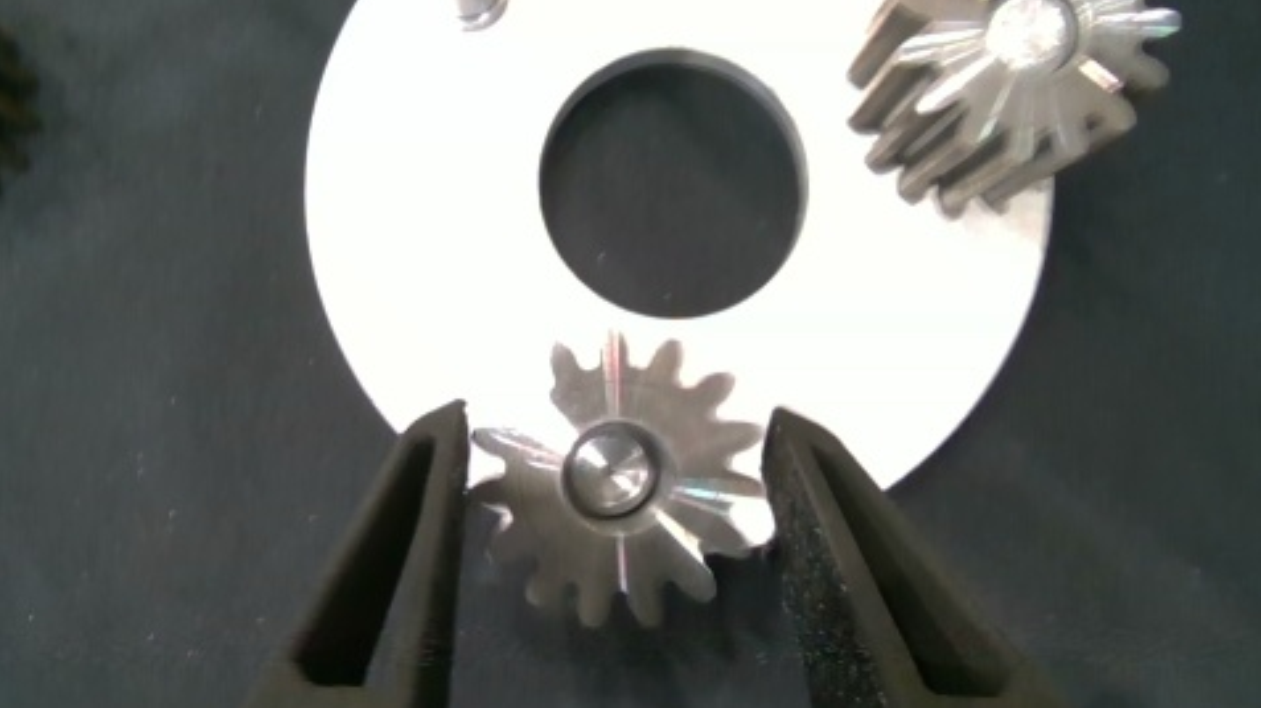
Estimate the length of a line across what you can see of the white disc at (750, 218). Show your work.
Real size ≈ 13.8 cm
Edges: (306, 168), (1042, 252)
Apparent size = √((1042 − 306)² + (252 − 168)²) = 741 px
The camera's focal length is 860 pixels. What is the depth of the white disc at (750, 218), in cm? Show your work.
Depth = focal length × real size / apparent size = 860 × 13.8 / 741 = 16.0 cm
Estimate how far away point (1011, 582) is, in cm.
16.7
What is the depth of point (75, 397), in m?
0.171
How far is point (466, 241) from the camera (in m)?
0.162
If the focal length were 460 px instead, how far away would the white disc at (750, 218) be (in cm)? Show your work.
Depth = focal length × real size / apparent size = 460 × 13.8 / 741 = 8.6 cm
